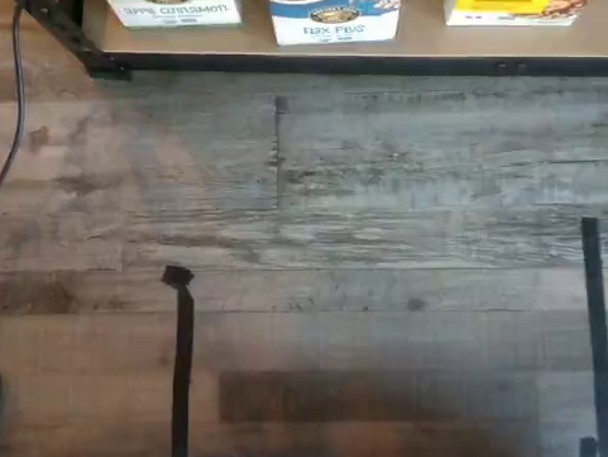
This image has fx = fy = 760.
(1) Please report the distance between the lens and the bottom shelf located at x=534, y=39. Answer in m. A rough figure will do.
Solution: 0.80 meters.
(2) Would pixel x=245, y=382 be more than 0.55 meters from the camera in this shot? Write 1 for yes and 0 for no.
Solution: 1
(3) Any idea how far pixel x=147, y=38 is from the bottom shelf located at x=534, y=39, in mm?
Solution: 410 millimeters or so.
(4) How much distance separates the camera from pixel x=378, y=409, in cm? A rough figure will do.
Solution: The depth is 84 centimeters.
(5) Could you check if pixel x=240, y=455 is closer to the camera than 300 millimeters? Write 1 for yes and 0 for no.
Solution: 0
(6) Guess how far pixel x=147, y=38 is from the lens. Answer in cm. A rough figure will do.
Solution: 81 centimeters or so.
